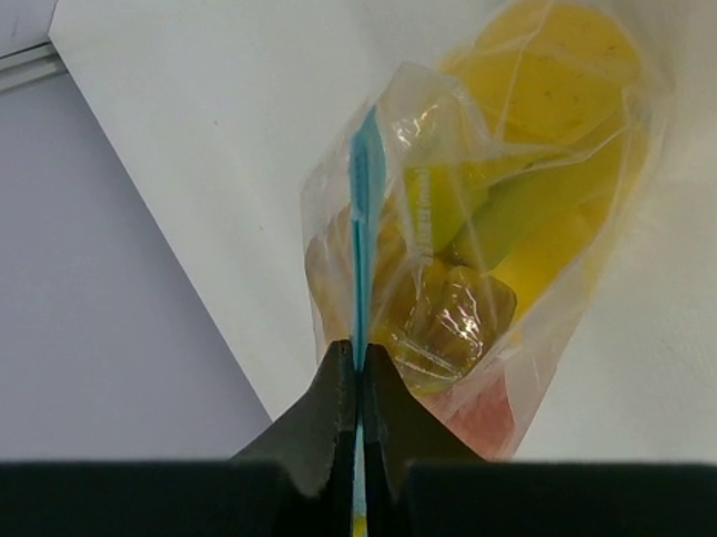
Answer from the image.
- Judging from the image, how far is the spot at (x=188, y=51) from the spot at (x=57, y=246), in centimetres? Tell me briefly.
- Taking depth into account, the spot at (x=188, y=51) and the spot at (x=57, y=246) are 35.4 centimetres apart.
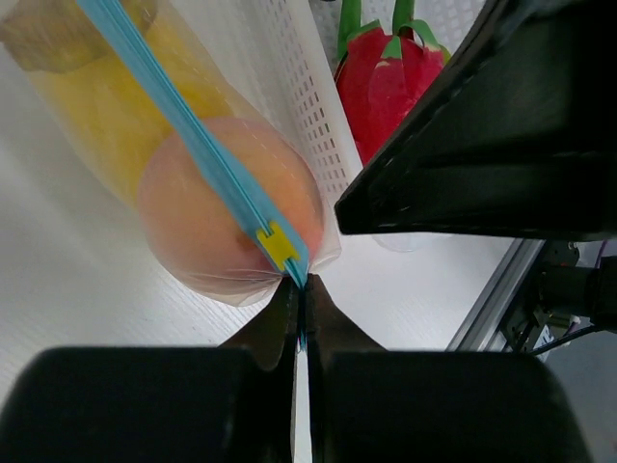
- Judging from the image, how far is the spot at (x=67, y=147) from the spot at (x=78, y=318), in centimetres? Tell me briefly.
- Taking depth into account, the spot at (x=67, y=147) and the spot at (x=78, y=318) are 11.0 centimetres apart.
